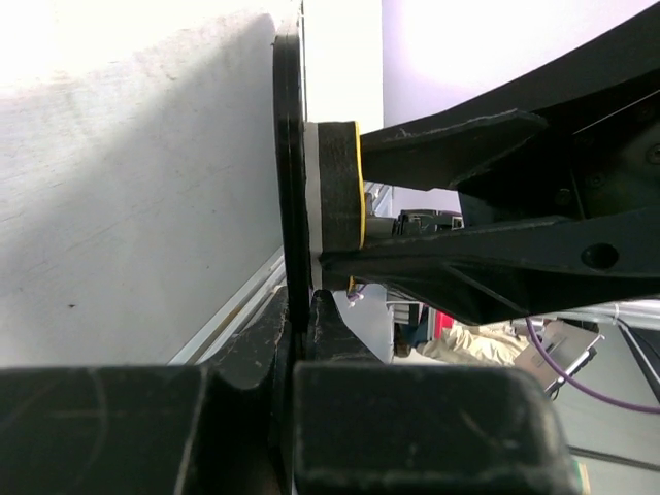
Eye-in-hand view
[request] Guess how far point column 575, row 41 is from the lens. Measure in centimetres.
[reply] 63.3
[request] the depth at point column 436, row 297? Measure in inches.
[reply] 6.0
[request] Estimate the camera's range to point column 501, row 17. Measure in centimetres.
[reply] 64.9
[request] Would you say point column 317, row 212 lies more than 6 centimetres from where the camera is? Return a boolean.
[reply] True
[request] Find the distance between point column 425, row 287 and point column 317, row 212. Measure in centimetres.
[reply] 5.7
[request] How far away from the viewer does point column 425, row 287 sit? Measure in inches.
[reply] 5.8
